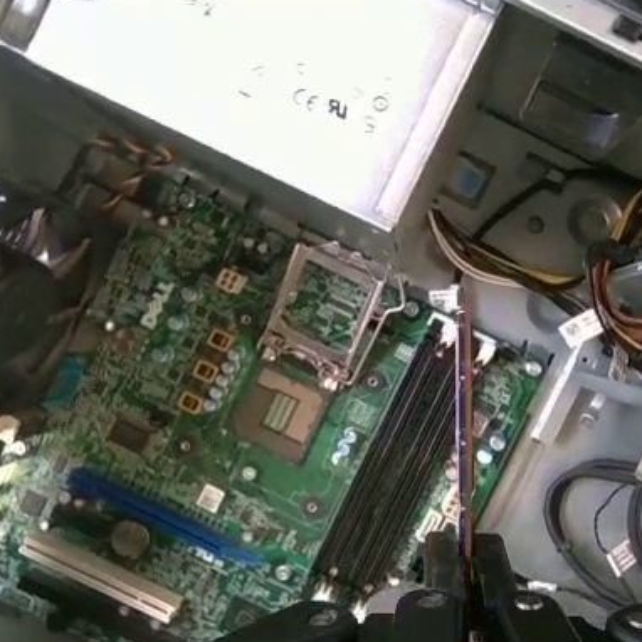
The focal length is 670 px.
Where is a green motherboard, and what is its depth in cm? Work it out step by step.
Pixel: (229, 437)
Endpoints: (95, 640), (279, 300)
Apparent size = sqrt((279 - 95)**2 + (640 - 300)**2) = 387 px
Actual size ~ 21.0 cm
Depth = focal length * actual size / apparent size = 670 * 21.0 / 387 = 36.4 cm
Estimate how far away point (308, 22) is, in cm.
20.7
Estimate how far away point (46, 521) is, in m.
0.34
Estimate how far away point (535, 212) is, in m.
0.36
